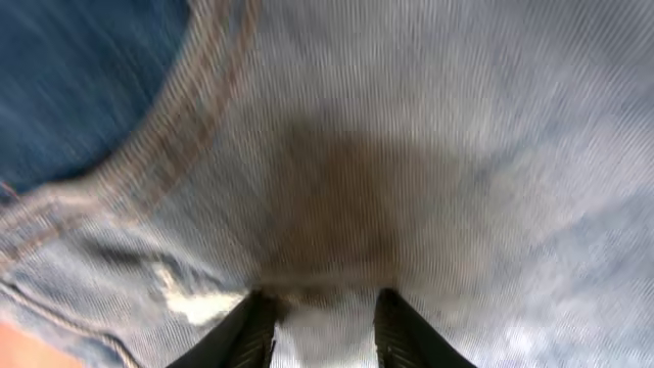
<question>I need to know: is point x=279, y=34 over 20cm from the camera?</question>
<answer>No</answer>
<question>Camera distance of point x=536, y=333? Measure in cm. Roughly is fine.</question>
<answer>10cm</answer>
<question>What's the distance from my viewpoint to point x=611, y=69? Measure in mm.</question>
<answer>71mm</answer>
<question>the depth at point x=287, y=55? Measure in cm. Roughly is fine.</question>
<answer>7cm</answer>
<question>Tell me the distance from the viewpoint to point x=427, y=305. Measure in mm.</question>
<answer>96mm</answer>
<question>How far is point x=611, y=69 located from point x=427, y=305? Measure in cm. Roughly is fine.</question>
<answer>7cm</answer>
